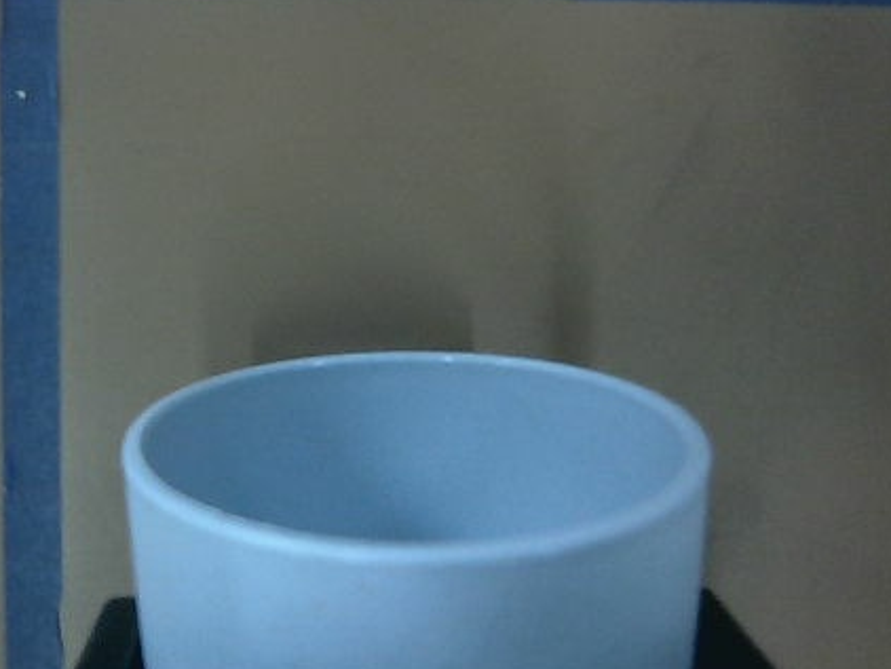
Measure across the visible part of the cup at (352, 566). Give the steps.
Physical size ≈ 7.0 cm
Edge pixels: (134, 566), (699, 566)
Size in the image = 699 - 134 = 565 px
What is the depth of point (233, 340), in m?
0.17
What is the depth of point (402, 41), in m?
0.17
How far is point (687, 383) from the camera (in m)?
0.18
